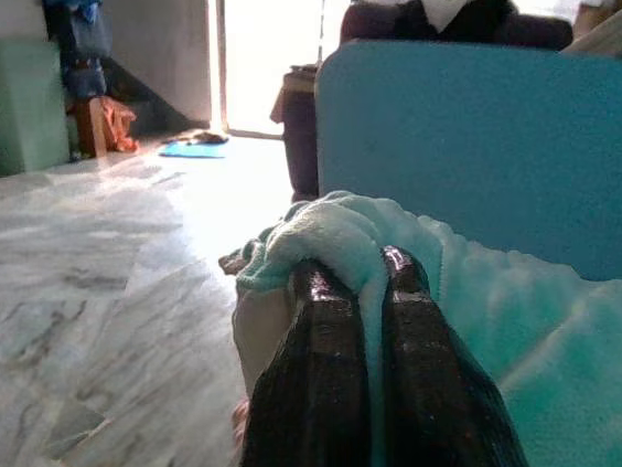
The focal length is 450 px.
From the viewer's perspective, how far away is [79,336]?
1.022 metres

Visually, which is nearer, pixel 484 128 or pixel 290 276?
pixel 290 276

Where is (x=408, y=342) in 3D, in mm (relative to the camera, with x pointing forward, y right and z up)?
(65, 14, -16)

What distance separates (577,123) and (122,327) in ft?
3.310

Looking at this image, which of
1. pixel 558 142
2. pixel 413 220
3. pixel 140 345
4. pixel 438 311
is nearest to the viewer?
pixel 438 311

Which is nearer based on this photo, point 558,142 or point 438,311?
point 438,311

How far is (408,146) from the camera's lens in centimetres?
38.8

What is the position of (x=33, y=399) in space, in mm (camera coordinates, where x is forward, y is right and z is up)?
(851, -522, -313)

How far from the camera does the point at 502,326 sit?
108 millimetres

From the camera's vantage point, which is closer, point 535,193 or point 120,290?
point 535,193

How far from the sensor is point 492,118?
0.378 meters

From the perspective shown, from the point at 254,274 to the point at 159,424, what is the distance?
2.722ft

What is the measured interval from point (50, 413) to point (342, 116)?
2.604 ft

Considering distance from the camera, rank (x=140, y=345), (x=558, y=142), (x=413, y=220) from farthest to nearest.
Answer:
1. (x=140, y=345)
2. (x=558, y=142)
3. (x=413, y=220)

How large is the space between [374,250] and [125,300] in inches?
47.01

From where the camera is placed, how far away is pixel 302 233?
0.304ft

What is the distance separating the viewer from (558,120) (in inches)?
14.76

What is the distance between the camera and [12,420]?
80.9 centimetres

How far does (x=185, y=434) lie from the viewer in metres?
0.797

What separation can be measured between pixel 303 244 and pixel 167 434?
0.830 m

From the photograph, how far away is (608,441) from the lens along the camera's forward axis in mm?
82

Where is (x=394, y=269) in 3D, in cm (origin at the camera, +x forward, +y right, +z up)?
(8.4, 1.6, -0.7)
